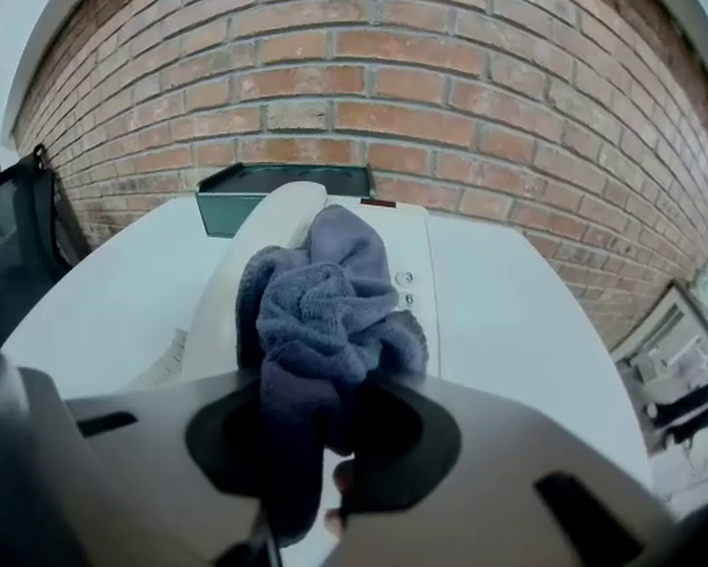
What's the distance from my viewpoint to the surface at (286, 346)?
8.0 centimetres
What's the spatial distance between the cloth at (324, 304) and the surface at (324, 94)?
34.6 centimetres
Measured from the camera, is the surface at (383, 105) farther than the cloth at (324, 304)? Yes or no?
yes
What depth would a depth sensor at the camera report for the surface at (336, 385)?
8.2 centimetres
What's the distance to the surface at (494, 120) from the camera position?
24.7 centimetres
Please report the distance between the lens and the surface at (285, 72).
21.9 centimetres
